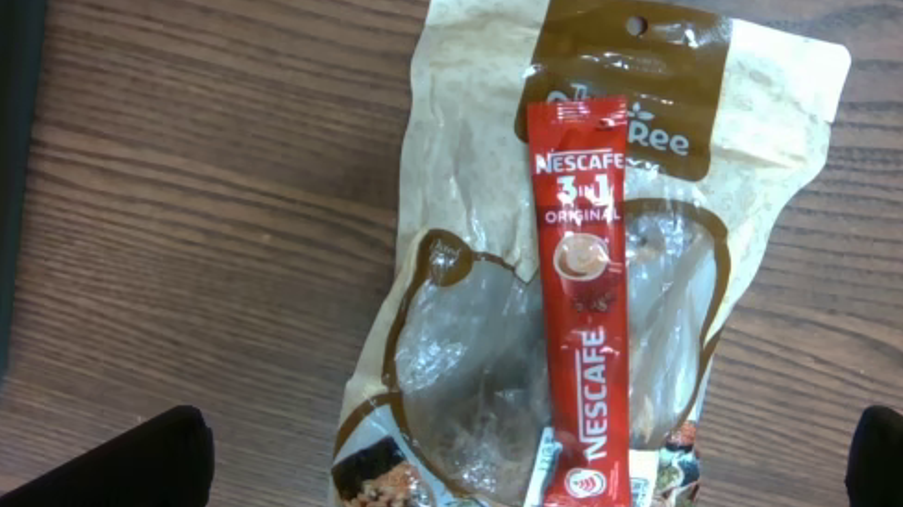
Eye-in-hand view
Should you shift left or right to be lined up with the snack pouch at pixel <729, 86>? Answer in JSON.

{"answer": "right"}

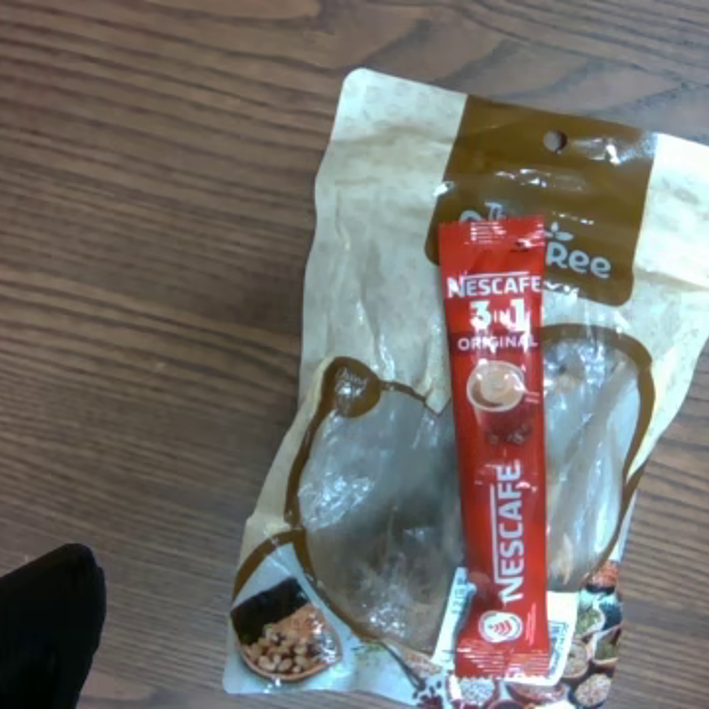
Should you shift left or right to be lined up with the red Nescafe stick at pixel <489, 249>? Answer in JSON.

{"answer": "right"}

